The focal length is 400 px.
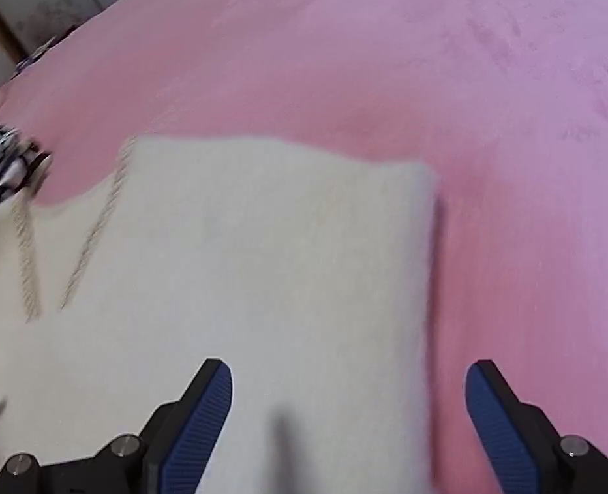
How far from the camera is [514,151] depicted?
0.643 feet

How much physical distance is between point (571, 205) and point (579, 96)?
0.093 meters

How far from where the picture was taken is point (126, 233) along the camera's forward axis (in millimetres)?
275

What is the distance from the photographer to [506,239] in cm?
17.3

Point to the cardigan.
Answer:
(243, 267)

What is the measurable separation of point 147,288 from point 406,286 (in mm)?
160

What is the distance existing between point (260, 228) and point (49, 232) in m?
0.256

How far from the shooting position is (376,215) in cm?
19.3

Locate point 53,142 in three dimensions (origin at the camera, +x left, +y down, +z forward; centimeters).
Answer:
(39.0, -16.1, 51.4)

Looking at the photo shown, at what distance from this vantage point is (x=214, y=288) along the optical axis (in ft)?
0.703

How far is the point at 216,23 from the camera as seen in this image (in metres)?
0.498

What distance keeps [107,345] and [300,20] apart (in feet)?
1.194

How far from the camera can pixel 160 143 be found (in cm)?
30.1

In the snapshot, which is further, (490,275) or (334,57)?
(334,57)

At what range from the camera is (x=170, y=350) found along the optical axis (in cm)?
20.6

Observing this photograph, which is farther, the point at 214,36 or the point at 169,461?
the point at 214,36

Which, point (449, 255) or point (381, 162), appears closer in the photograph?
point (449, 255)

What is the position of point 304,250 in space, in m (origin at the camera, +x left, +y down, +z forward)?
(0.000, 0.002, 0.199)

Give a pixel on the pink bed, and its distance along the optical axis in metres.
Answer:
(576,136), 0.185 metres
